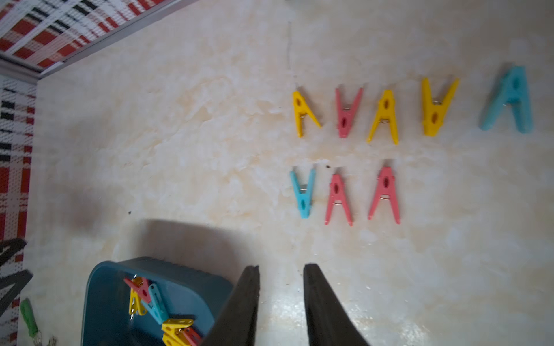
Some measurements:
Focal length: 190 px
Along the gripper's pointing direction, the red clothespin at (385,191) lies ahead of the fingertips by 0.110 m.
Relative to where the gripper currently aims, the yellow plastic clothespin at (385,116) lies 0.114 m right and 0.044 m up.
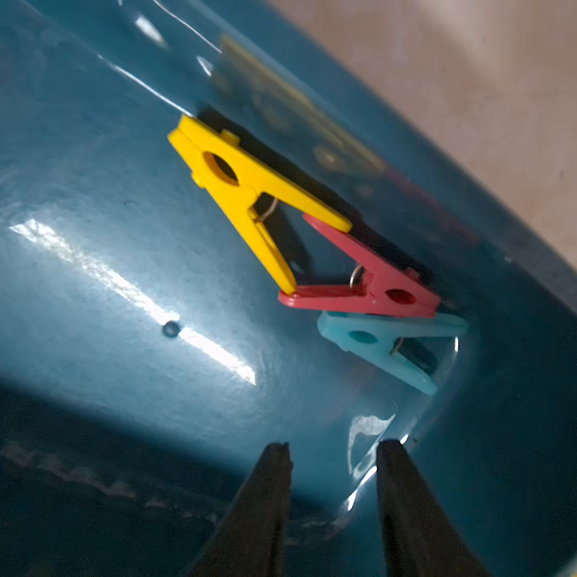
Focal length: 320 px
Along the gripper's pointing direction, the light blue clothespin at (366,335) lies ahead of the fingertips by 0.039 m.
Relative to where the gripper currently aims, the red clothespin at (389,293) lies 0.021 m right and 0.034 m up.
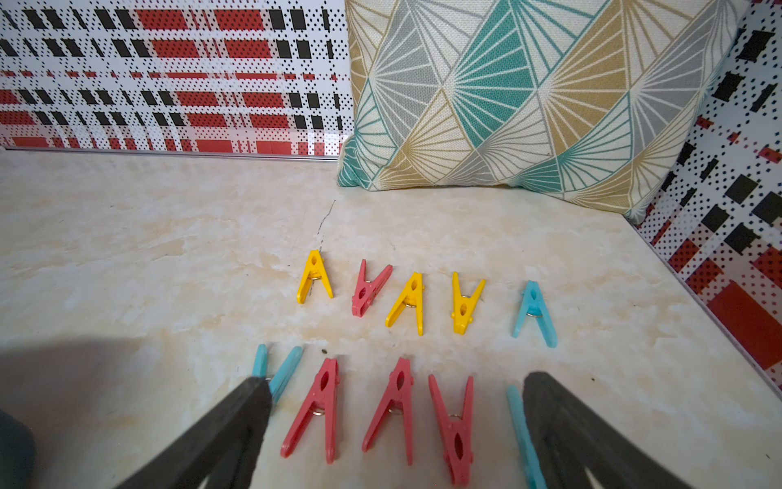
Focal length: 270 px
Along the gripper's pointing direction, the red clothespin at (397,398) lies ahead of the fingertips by 0.053 m.
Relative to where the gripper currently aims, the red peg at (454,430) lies 0.036 m right and 0.079 m down.
